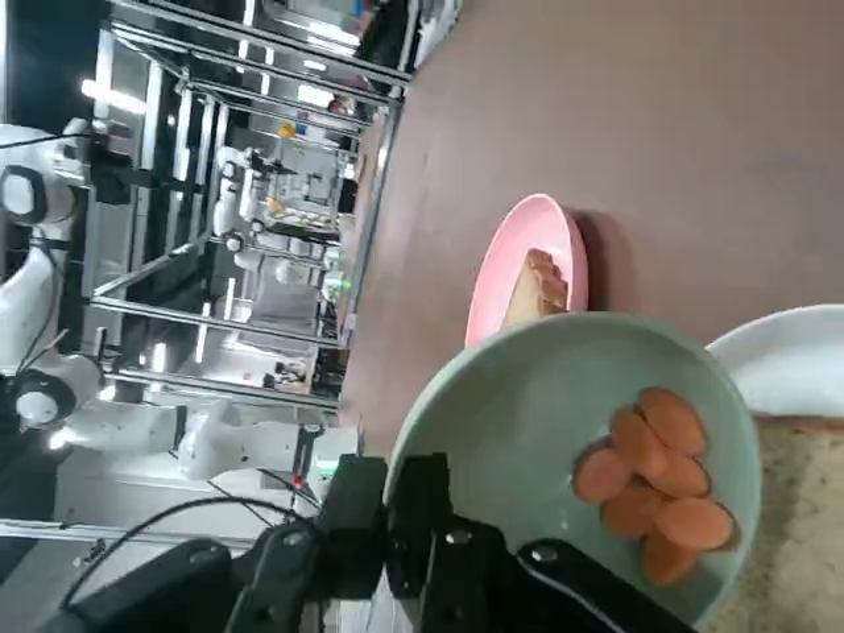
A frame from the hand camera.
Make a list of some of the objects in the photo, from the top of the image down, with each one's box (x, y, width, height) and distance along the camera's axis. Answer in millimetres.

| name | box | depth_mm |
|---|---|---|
| pink plate | [466, 194, 122, 153] | 423 |
| bread slice | [502, 249, 65, 79] | 351 |
| white plate | [707, 305, 137, 112] | 188 |

